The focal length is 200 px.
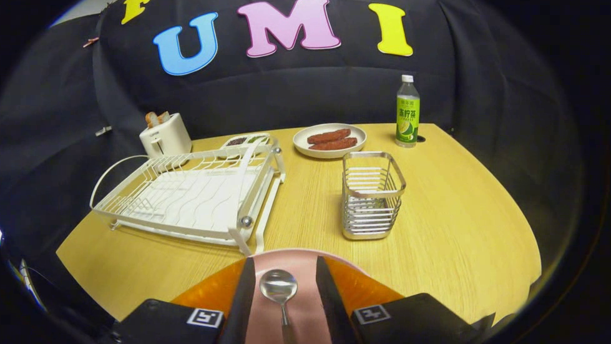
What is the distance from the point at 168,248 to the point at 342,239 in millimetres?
280

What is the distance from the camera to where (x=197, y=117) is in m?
0.734

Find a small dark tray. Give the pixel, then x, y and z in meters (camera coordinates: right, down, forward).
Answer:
[245,140], at (-0.190, -0.116, 0.626)

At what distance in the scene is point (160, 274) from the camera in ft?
0.691

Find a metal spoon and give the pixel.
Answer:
(280,295)

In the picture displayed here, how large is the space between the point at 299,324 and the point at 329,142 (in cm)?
49.3

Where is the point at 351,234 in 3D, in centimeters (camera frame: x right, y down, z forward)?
(6.2, 9.5, 25.7)

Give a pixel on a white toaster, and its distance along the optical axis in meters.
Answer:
(165,134), 0.485 meters

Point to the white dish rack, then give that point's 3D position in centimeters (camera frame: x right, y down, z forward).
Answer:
(192,195), at (-24.2, 5.6, 39.0)

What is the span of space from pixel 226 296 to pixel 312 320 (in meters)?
0.129

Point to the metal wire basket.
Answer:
[372, 204]

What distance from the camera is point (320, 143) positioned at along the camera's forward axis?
0.555 meters

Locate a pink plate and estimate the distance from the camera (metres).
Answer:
[311, 314], 0.160 metres

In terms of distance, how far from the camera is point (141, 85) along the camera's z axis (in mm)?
614

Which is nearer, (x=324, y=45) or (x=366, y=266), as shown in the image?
(x=366, y=266)

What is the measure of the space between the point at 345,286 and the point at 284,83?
0.728 metres

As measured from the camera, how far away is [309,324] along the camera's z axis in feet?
0.483

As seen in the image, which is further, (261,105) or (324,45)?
(261,105)

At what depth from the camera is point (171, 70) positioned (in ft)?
1.958

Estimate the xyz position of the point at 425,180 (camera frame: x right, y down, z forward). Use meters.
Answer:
(0.247, 0.017, 0.365)

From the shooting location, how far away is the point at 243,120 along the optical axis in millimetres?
750

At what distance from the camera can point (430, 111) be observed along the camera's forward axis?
74.2 cm

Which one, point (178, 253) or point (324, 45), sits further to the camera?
point (324, 45)
